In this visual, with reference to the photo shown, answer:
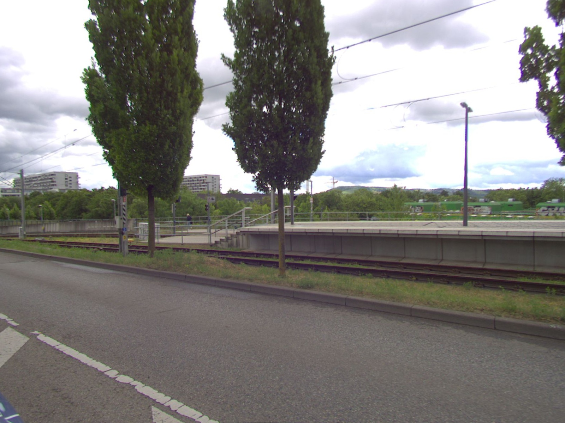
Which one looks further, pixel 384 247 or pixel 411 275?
pixel 384 247

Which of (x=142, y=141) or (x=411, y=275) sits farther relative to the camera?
(x=142, y=141)

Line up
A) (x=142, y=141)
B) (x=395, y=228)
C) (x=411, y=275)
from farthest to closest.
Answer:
(x=395, y=228)
(x=142, y=141)
(x=411, y=275)

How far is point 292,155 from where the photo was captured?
25.1ft

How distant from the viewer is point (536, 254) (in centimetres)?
1040

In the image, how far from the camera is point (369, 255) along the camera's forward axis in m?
13.1

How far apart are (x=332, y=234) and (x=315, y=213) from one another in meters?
16.0

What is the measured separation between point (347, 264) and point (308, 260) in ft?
5.66

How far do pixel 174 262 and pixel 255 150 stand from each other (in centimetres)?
361

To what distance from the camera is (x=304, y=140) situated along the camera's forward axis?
7.84m

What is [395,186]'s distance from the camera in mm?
30308

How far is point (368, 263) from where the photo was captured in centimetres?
1188

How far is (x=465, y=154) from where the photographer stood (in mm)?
12839

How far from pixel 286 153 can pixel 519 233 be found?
711 cm

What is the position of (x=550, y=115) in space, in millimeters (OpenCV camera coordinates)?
(4223, -1475, 5812)

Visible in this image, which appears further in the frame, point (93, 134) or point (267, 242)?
point (267, 242)

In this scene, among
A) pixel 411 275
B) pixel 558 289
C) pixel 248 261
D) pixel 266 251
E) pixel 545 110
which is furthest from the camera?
pixel 266 251

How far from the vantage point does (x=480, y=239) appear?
1120 cm

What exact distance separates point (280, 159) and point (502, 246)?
299 inches

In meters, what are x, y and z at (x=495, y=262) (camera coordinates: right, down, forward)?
(6.31, 1.46, 10.84)

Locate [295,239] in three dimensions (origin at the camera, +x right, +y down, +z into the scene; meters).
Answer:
(0.52, 1.15, 15.12)

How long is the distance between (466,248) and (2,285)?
12.7 metres

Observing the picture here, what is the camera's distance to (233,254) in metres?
15.3
